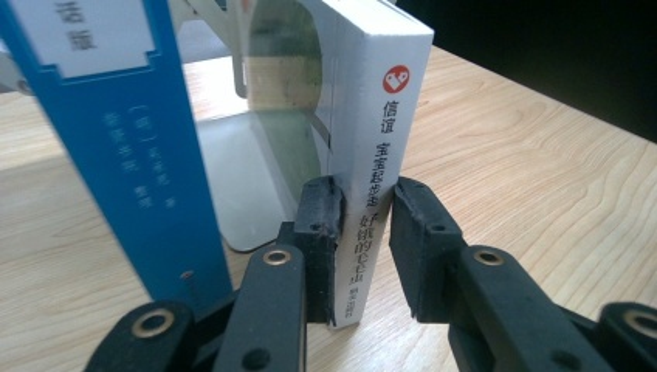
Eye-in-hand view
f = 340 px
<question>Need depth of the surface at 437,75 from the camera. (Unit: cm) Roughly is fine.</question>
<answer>38</answer>
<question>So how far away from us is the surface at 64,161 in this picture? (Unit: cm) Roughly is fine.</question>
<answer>22</answer>
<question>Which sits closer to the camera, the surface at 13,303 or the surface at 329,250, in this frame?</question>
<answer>surface at 329,250</answer>
